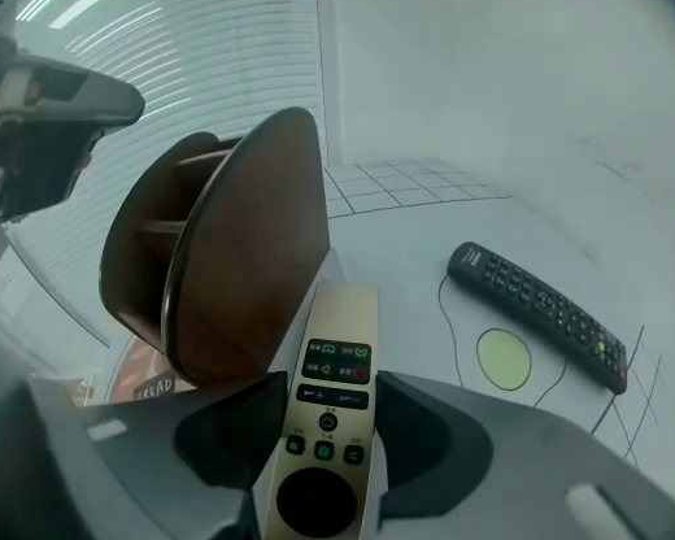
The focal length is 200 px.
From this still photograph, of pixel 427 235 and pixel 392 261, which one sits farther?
pixel 427 235

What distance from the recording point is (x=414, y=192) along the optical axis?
303 mm

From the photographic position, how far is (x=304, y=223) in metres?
0.133

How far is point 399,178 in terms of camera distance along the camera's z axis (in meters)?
0.353

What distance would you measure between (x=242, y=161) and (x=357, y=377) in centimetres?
11.2

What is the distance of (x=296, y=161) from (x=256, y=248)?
0.058 m

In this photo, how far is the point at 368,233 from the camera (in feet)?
0.743

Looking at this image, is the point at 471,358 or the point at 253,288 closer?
the point at 253,288

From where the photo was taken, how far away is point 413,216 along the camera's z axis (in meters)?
0.251

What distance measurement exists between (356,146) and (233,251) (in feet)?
1.372

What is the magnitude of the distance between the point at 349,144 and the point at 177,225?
0.403 m

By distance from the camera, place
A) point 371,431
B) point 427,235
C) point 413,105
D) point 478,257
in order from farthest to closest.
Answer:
point 413,105
point 427,235
point 478,257
point 371,431

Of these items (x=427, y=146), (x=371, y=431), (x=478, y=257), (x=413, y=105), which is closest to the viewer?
(x=371, y=431)

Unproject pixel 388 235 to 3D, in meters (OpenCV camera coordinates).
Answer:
(0.059, -0.040, 0.221)

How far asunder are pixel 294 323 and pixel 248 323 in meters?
0.056

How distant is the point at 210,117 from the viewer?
30.3 centimetres

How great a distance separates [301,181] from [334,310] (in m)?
0.083

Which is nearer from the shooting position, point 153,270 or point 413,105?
point 153,270

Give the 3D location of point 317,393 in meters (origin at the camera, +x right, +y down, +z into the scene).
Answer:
(-0.010, 0.063, 0.088)

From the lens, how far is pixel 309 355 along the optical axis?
0.100 metres

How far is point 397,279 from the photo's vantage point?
17.3 cm

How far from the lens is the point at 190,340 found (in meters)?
0.059

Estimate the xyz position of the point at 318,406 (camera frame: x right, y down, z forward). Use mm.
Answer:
(-9, 67, 84)
